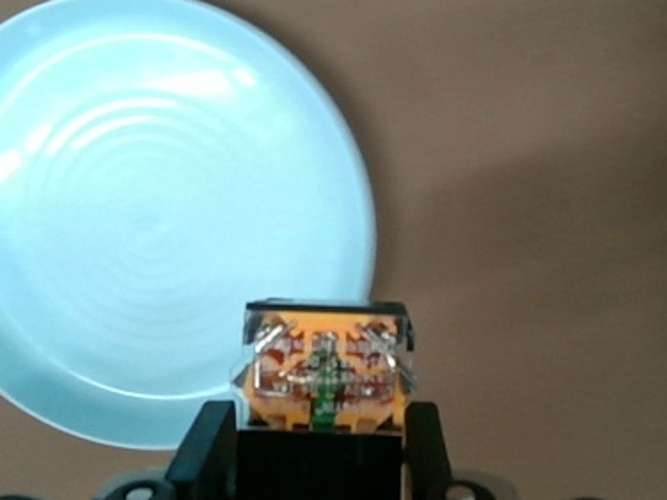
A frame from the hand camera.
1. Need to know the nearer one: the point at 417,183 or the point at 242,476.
The point at 242,476 is nearer the lens.
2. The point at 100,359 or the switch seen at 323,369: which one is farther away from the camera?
The point at 100,359 sits farther back.
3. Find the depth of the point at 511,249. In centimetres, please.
28cm.
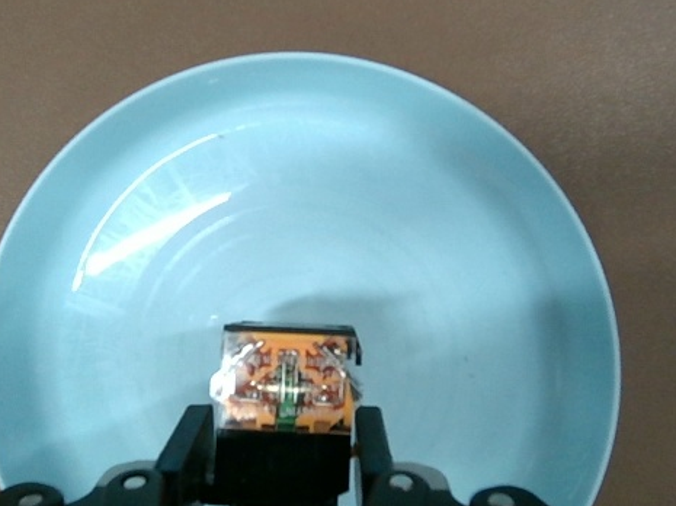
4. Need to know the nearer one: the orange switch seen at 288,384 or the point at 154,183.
The orange switch seen at 288,384 is nearer the lens.
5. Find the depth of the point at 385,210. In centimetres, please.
17cm.
